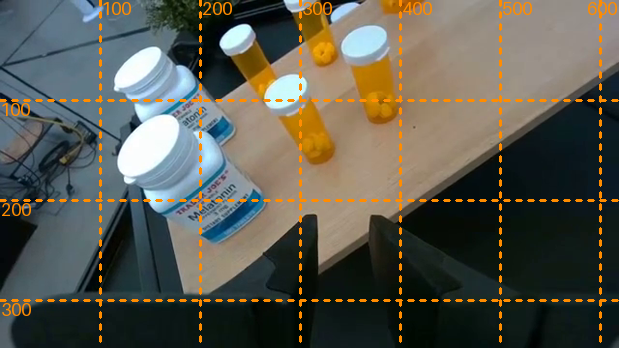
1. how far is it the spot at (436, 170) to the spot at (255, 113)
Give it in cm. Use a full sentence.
The straight-line distance between the spot at (436, 170) and the spot at (255, 113) is 15.8 centimeters.
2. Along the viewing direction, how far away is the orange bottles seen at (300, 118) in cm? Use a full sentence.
The orange bottles seen at (300, 118) is at a depth of 18.4 centimeters.
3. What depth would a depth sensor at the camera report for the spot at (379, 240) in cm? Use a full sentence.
The distance between the lens and the spot at (379, 240) is 9.0 centimeters.
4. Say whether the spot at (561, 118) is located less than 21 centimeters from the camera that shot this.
Nope
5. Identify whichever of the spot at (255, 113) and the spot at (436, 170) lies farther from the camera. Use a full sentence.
Looking at the spot at (255, 113) and the spot at (436, 170), the one further back is the spot at (255, 113).
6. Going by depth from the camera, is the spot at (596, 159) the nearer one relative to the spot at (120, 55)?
Yep
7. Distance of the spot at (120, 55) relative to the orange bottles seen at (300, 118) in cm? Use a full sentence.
As the crow flies, the orange bottles seen at (300, 118) to the spot at (120, 55) is 323.3 centimeters.
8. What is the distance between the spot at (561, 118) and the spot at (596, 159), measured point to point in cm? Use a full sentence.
The direct distance between the spot at (561, 118) and the spot at (596, 159) works out to 5.6 centimeters.
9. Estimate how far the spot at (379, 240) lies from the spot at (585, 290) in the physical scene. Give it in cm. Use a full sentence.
A string stretched from the spot at (585, 290) to the spot at (379, 240) would measure 26.7 centimeters.
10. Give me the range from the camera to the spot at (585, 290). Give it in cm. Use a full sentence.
The spot at (585, 290) sits 24.9 centimeters from the camera.
